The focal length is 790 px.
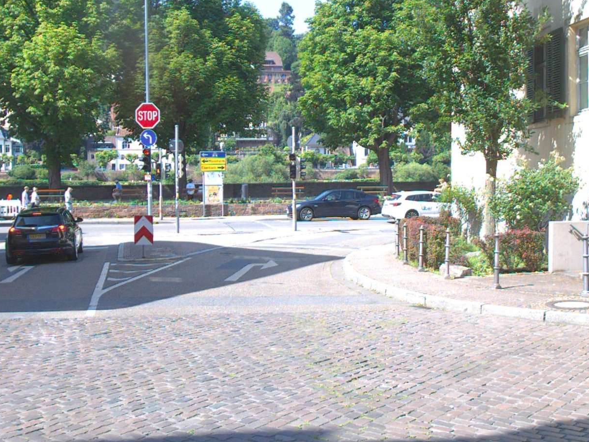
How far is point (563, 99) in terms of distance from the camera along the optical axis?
17.1 m

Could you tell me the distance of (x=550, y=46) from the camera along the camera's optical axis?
1768cm

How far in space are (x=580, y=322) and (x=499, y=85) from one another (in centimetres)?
734

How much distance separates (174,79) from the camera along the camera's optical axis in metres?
45.6

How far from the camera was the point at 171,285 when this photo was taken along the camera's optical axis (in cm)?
1479

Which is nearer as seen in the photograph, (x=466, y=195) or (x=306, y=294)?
(x=306, y=294)

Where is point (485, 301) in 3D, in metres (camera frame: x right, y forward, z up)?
(2.79, 11.53, -1.13)

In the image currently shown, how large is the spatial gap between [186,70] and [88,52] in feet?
18.1

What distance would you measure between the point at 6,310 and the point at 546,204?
996cm

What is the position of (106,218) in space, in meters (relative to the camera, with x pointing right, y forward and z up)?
(-10.29, 42.94, 0.14)

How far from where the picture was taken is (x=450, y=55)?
17.1 meters

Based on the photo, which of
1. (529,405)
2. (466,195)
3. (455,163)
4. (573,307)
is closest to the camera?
(529,405)

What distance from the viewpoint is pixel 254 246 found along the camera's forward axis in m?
24.7

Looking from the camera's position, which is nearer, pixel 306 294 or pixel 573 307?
pixel 573 307

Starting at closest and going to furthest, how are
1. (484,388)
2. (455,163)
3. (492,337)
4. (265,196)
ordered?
(484,388), (492,337), (455,163), (265,196)

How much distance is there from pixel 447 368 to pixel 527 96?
1037 centimetres

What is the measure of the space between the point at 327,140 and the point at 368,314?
4785 centimetres

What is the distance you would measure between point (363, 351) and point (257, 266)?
10.6 m

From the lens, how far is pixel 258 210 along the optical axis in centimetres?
4584

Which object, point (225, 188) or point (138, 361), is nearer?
point (138, 361)

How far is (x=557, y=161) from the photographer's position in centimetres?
1594

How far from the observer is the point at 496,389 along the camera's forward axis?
672 centimetres

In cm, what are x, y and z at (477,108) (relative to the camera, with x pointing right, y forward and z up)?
(384, 1659, 224)
